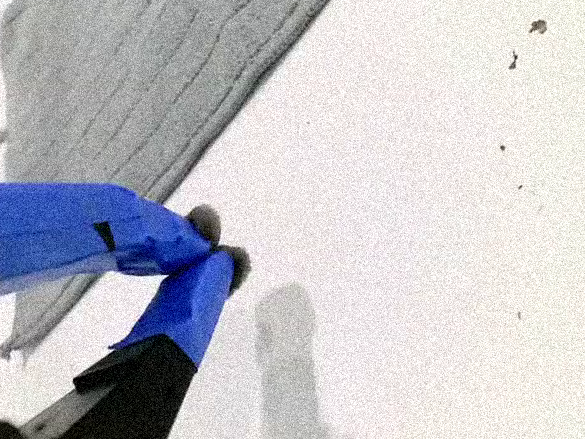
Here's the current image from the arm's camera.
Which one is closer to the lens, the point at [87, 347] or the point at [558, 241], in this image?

the point at [558, 241]

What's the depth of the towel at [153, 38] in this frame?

approximately 24.2 cm

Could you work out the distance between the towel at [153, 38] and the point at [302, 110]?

approximately 10.5 cm

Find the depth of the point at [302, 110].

approximately 17.1 cm

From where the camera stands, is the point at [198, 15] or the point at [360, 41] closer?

the point at [360, 41]

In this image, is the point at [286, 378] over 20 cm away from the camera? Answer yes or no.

no

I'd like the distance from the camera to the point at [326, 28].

approximately 17.4 cm

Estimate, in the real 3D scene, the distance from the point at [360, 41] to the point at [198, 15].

approximately 8.8 cm

